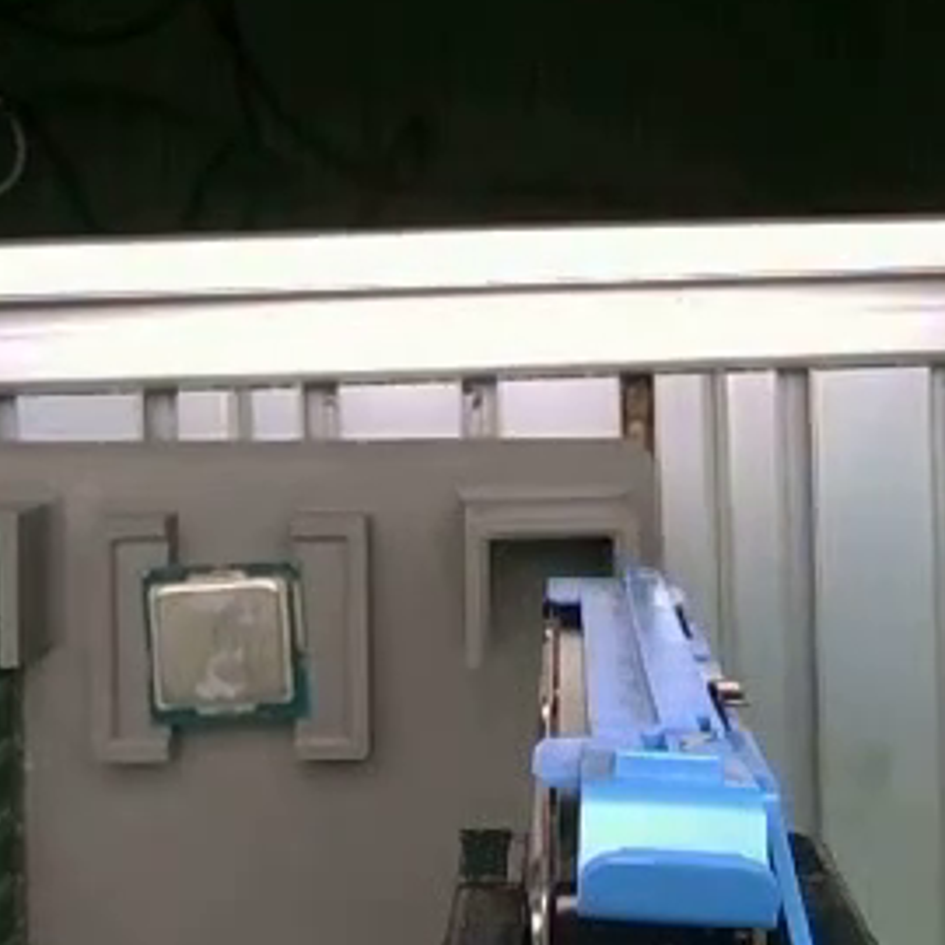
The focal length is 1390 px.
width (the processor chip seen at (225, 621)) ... 0.03m
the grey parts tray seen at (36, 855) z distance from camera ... 0.34m
